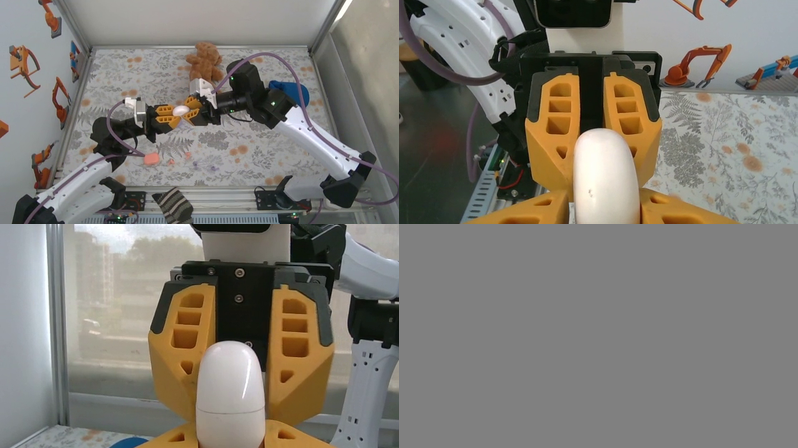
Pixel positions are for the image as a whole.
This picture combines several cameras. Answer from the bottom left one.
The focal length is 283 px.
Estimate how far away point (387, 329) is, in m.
0.424
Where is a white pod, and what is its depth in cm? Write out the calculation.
Position in the image: (229, 419)
Edge pixels: (196, 417), (264, 417)
Apparent size = 264 - 196 = 68 px
Real size ≈ 1.9 cm
Distance from the camera = focal length * real size / apparent size = 283 * 1.9 / 68 = 7.9 cm
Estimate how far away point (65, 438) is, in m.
0.757
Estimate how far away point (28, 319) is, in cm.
76.5
